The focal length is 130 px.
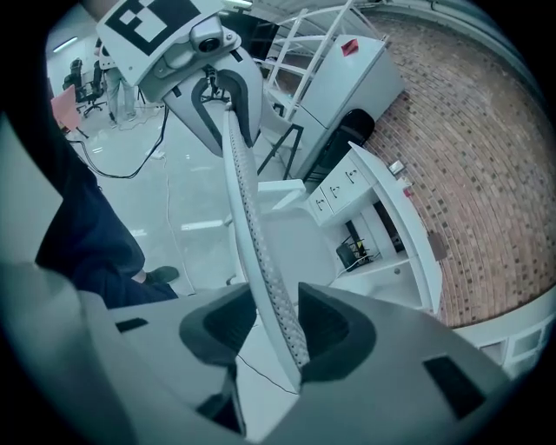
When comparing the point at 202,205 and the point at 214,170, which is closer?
the point at 202,205

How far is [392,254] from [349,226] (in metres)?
0.560

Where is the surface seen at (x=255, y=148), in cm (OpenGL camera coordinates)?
(-25.5, 89.3, -148.2)

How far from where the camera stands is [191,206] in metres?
0.877

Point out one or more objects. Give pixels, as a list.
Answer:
- thin white mesh backrest (243,191)

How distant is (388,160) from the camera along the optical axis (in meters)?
0.951

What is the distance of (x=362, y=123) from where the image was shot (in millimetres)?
863

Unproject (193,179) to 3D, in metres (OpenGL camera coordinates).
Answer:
(-0.710, 0.352, -0.981)

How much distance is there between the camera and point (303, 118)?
42.24 inches

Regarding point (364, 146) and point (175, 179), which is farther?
point (364, 146)

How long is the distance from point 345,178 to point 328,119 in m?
0.503

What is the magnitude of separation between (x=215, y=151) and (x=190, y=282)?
0.831m

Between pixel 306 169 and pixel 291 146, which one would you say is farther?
pixel 306 169

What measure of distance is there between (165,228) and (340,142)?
5.107 feet

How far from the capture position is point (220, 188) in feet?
3.426

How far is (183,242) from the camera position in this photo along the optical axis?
75.3 cm

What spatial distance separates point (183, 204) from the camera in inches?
33.83

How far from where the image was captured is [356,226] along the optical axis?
4.321ft
